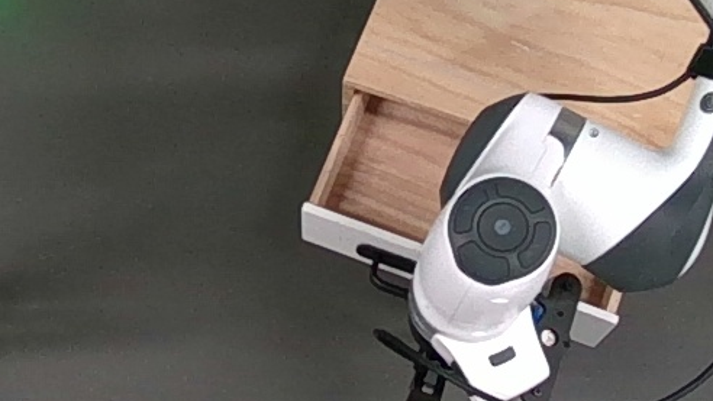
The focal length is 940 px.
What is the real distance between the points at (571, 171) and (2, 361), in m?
0.70
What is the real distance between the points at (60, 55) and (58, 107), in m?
0.08
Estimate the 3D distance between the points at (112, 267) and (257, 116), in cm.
26.3
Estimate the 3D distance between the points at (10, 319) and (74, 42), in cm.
38.1
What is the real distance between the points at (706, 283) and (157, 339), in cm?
63.4
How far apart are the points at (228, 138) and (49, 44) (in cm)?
27.8
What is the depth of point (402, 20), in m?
0.98
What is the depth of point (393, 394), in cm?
105.9
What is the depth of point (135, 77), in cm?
121.6
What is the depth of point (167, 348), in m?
1.09
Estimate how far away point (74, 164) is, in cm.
117.2
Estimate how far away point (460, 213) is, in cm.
60.1
